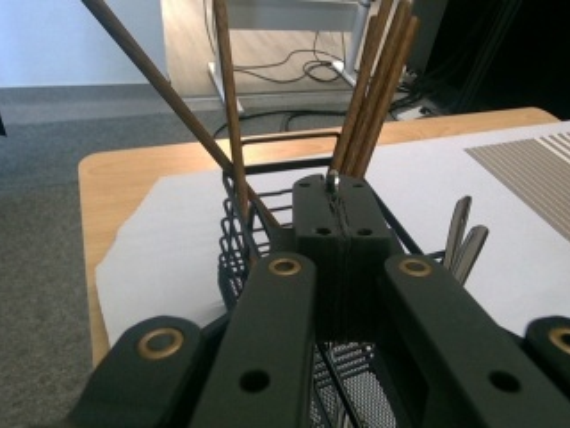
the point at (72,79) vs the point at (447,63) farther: point at (447,63)
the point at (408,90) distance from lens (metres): 2.16
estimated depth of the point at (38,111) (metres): 1.57
